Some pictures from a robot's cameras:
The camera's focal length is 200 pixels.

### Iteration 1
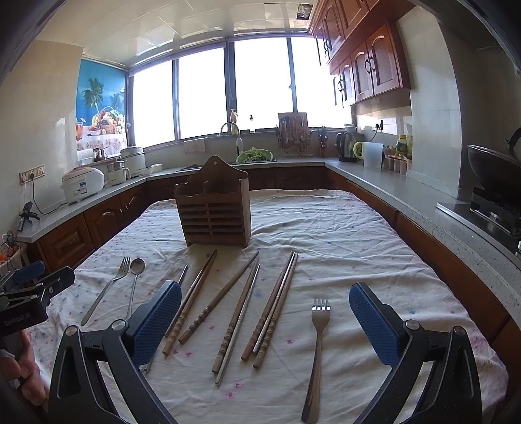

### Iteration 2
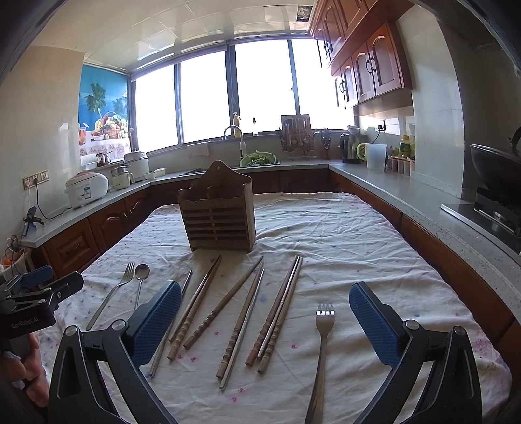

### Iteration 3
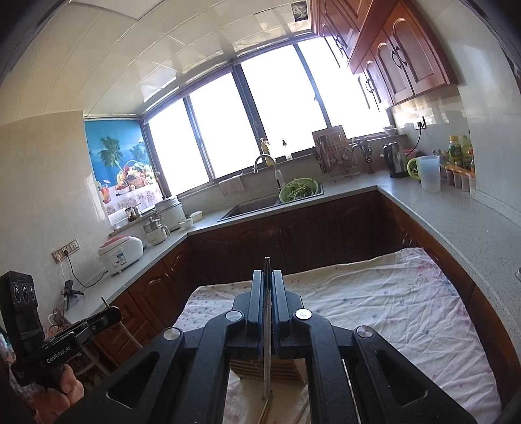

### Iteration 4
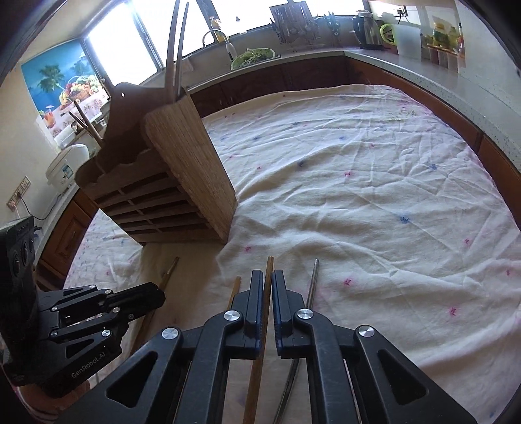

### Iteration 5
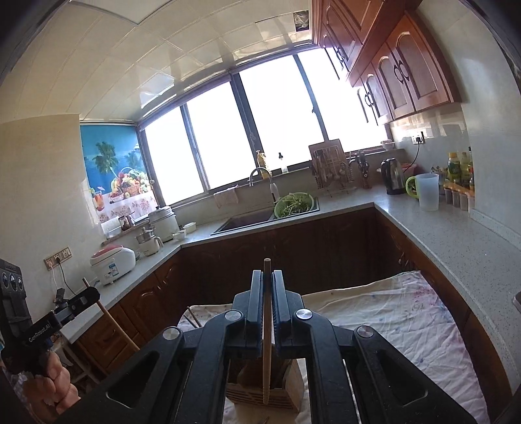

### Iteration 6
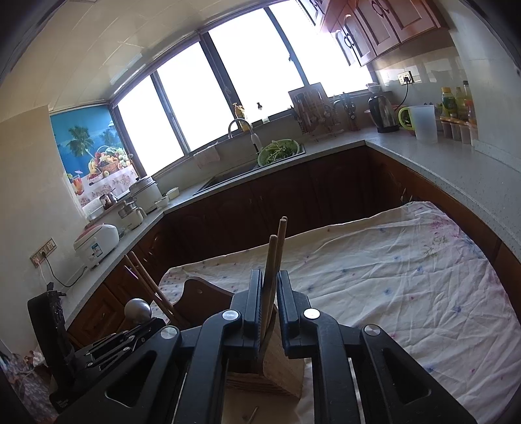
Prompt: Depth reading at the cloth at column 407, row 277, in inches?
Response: 10.5 in.

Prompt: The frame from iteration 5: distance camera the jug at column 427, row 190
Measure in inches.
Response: Depth: 26.3 in.

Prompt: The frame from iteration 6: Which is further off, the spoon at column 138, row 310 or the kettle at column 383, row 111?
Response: The kettle is more distant.

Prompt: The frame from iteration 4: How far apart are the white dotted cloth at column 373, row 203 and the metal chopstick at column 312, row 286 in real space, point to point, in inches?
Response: About 3.9 in, straight-line.

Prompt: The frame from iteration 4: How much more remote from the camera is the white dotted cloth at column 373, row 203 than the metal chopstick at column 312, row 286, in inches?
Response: Estimated 1.0 in.

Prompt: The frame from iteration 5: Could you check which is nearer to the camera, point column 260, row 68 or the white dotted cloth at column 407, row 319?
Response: The white dotted cloth at column 407, row 319 is the nearer one.

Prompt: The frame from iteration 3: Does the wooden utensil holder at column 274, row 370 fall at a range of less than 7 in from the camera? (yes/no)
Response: No.

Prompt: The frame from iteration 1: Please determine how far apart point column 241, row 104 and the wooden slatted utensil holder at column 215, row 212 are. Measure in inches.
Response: Roughly 75.0 in in a straight line.

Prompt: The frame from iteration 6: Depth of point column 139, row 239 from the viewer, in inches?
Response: Looks like 43.0 in.

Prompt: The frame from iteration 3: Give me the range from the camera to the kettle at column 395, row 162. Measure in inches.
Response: Somewhere near 40.4 in.

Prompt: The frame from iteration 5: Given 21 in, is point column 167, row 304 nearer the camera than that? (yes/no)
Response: No.

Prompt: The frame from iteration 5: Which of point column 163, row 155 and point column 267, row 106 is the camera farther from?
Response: Looks like point column 163, row 155.

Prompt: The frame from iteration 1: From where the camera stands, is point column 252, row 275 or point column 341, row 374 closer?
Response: Point column 341, row 374 is nearer the lens.

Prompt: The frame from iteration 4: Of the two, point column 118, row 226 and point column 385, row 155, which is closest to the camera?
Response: Going with point column 385, row 155.

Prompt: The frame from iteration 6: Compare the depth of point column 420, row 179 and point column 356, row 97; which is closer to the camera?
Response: Point column 420, row 179 is closest.

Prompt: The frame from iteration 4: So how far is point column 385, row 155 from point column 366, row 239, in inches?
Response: Straight line: 5.0 in.

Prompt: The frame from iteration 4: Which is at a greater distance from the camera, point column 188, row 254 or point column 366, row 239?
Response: Point column 188, row 254 is farther.

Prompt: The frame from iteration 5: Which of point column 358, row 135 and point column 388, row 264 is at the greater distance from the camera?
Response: Farther: point column 358, row 135

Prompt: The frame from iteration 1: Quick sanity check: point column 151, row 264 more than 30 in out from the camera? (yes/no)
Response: No.

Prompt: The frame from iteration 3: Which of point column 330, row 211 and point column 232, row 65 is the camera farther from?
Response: That would be point column 232, row 65.

